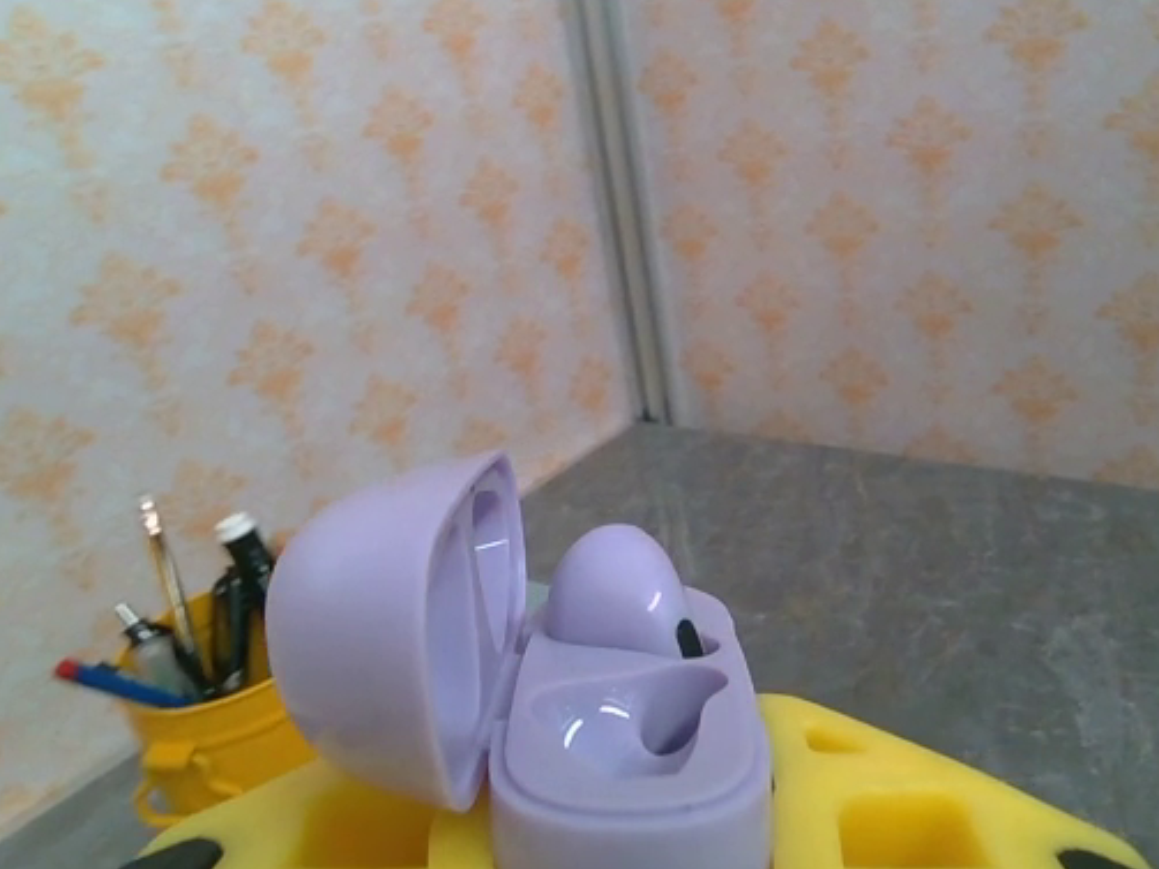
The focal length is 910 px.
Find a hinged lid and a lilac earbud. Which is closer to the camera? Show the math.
Hinged lid: pixel (397, 586), depth ≈ 5.9 cm
Lilac earbud: pixel (618, 593), depth ≈ 7.9 cm
Compare the depths: 5.9 < 7.9
Answer: hinged lid
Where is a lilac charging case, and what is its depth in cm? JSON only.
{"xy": [623, 759], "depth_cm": 6.8}
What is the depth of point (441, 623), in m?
0.066
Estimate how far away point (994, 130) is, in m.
0.603
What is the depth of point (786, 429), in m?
0.798
